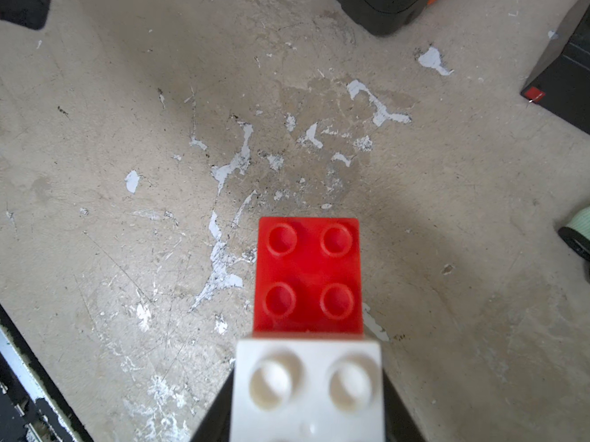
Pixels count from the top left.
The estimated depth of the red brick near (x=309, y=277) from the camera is 8.9 centimeters.
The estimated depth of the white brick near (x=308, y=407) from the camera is 6.5 centimeters.
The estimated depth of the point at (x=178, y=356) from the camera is 22.2 centimeters.
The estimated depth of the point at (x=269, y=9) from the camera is 27.3 centimeters.
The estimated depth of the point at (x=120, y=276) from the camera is 23.5 centimeters.
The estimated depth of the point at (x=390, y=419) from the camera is 6.7 centimeters.
